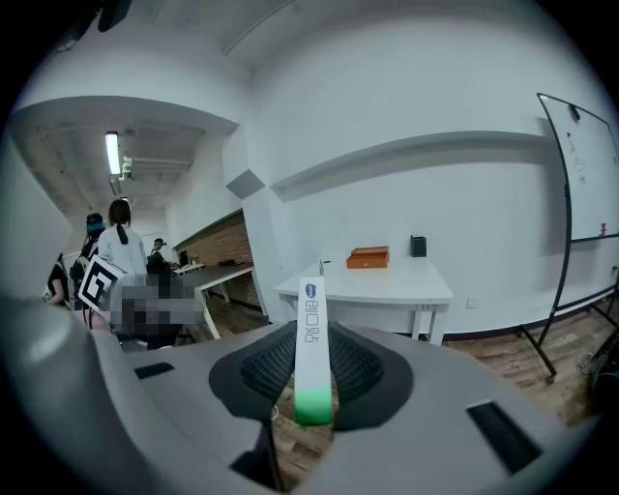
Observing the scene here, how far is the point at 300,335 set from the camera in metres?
0.100

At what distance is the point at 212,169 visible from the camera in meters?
1.476

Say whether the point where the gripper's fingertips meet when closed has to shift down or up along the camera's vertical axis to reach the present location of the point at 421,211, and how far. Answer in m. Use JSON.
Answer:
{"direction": "up", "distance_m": 0.274}

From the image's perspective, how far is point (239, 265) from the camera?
1645 mm

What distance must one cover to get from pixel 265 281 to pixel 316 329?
4.244 feet

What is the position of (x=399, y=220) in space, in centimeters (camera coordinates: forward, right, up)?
(82.8, 55.4, 16.8)

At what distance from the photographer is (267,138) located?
0.983 metres

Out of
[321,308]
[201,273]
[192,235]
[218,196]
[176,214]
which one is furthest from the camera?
[176,214]

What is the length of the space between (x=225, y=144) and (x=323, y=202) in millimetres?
1010

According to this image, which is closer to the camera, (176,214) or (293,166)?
(293,166)

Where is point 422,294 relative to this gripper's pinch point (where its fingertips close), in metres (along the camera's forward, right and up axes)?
(0.293, 0.369, -0.100)

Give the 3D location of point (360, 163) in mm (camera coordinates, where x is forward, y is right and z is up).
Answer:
(848, 316, 545)

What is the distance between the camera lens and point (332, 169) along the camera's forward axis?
0.946 metres

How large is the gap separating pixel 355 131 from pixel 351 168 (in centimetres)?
24.1

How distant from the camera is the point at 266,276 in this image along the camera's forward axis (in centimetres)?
126.8

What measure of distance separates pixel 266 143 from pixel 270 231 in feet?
2.359

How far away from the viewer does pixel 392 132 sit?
0.606 metres

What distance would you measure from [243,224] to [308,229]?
84.9cm

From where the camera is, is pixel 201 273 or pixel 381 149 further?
pixel 201 273

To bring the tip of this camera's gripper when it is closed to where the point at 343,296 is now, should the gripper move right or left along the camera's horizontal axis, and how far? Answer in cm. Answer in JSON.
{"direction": "right", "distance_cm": 12.6}

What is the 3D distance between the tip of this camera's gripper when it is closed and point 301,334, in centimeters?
1.4

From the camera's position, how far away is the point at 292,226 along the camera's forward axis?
4.020ft

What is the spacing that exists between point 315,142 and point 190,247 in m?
3.169

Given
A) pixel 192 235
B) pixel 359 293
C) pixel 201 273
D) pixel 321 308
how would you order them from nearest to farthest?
1. pixel 321 308
2. pixel 359 293
3. pixel 201 273
4. pixel 192 235

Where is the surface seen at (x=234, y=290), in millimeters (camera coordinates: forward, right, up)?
(1983, -1147, -639)

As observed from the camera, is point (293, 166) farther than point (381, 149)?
Yes

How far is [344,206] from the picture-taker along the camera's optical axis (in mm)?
976
